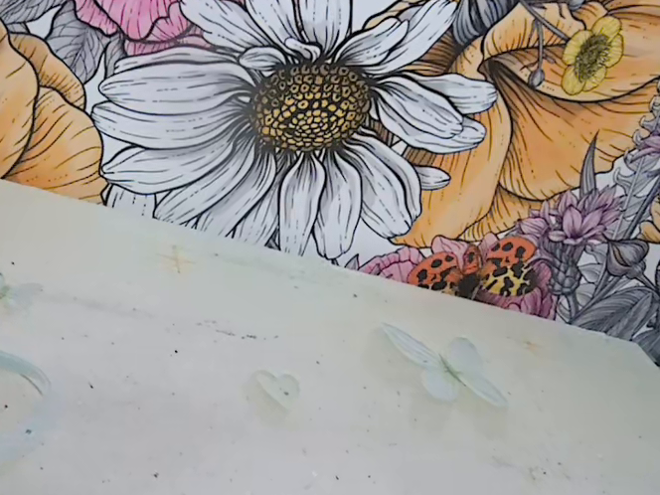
How much larger is the depth of the spot at (606, 121) than that of the spot at (20, 445)? Round it. Reply in plain English. The depth offset of the spot at (606, 121) relative to the spot at (20, 445) is 34 centimetres.
How far into the scene is the spot at (577, 232), counting from the camera? Round it. Reply in plain English. From where the picture was taken, the spot at (577, 232) is about 74 centimetres away.
What distance is the spot at (160, 303) from the camera at? Round it. Reply in plain English. The spot at (160, 303) is at a depth of 48 centimetres.
Tell me the distance between the spot at (383, 397) and the spot at (160, 303). Round it. Reply in plain English. The spot at (383, 397) and the spot at (160, 303) are 18 centimetres apart.
Depth estimate for the spot at (162, 451), please. Round it. Reply in plain English. The spot at (162, 451) appears at a camera distance of 37 centimetres.
Depth to the spot at (383, 397), please. Round it. Reply in plain English. Along the camera's viewing axis, the spot at (383, 397) is 52 centimetres out.
Determine whether the spot at (200, 486) is positioned at a distance of less than 50 centimetres from the camera. Yes
